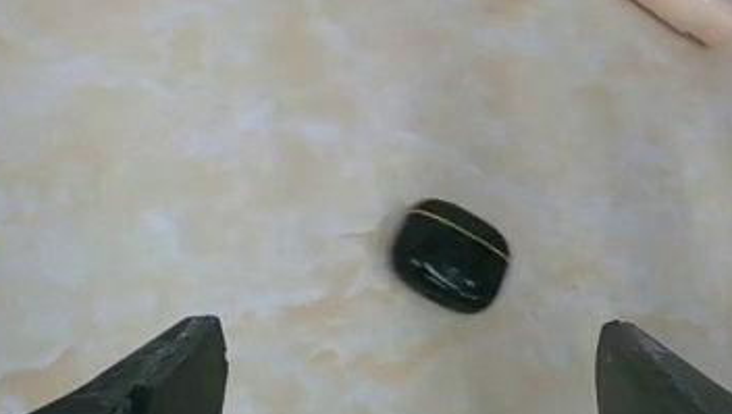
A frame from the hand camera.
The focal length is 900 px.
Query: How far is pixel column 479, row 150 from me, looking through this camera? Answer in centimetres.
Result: 45.0cm
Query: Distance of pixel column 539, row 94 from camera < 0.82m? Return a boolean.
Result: True
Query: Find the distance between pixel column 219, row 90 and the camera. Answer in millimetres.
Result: 418mm
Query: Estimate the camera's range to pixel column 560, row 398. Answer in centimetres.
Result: 40.6cm
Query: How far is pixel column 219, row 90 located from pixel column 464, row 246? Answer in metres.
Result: 0.133m
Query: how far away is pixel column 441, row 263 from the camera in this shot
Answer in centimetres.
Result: 39.1cm
